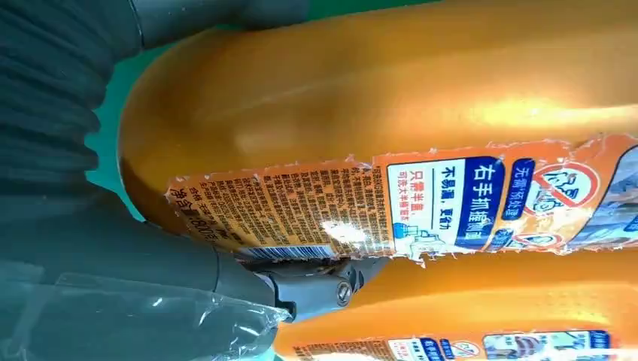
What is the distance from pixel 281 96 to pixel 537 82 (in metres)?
0.058

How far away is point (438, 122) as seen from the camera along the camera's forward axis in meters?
0.076

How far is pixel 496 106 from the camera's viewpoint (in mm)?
73

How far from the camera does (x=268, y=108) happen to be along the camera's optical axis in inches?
3.23

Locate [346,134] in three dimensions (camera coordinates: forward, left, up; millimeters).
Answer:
(80, -7, 12)

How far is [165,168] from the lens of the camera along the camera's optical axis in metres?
0.091

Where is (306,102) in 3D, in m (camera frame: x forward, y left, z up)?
(0.080, 0.003, 0.020)

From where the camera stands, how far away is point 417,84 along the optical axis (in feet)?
0.246

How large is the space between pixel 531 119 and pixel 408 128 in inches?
1.04

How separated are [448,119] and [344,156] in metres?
0.026

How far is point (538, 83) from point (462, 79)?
16 millimetres

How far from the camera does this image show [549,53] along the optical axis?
68 millimetres

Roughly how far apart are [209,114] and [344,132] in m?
0.036

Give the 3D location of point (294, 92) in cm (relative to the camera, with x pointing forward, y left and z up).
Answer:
(8.1, 0.6, 2.2)

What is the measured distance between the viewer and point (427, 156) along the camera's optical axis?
0.260 ft

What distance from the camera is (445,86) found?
74mm

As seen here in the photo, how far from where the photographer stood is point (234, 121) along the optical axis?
8.4cm

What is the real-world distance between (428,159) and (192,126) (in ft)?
0.202
